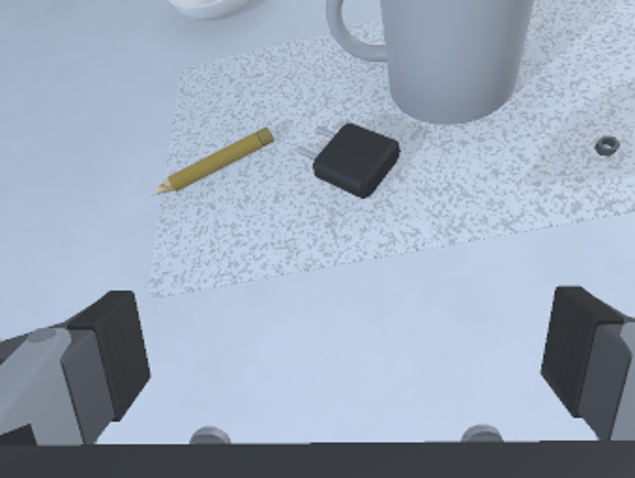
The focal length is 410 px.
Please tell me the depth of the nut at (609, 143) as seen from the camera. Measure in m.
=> 0.214 m
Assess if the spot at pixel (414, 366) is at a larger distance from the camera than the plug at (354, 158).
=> no
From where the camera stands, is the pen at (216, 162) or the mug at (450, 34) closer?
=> the mug
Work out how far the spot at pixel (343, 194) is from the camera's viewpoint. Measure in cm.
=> 24.3 cm
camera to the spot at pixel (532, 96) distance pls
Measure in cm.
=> 24.5 cm
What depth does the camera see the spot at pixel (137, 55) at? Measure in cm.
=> 37.4 cm
